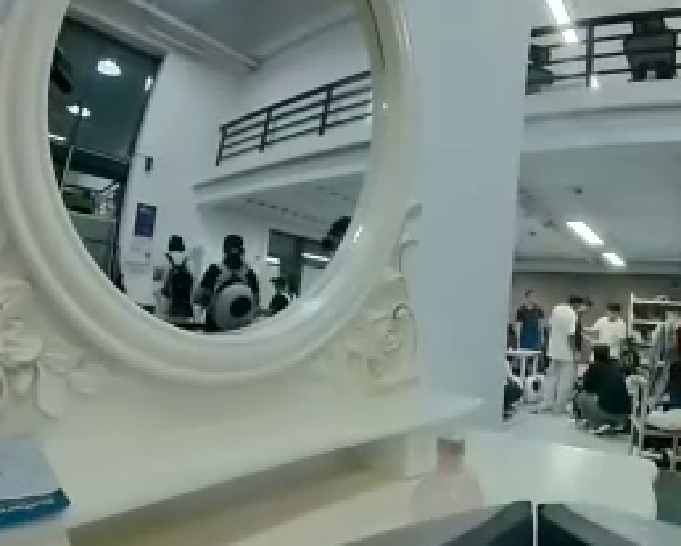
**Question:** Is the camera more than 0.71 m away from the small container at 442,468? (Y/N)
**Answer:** N

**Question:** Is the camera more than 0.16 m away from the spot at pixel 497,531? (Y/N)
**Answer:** N

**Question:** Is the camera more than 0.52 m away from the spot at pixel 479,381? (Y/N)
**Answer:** Y

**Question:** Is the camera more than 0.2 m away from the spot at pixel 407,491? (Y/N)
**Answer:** Y

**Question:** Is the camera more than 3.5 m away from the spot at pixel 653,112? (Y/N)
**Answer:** N

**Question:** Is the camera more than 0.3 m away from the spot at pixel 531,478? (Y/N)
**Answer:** Y

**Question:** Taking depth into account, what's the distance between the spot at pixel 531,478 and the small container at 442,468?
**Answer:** ~0.212 m

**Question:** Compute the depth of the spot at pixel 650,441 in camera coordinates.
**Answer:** ~1.773 m

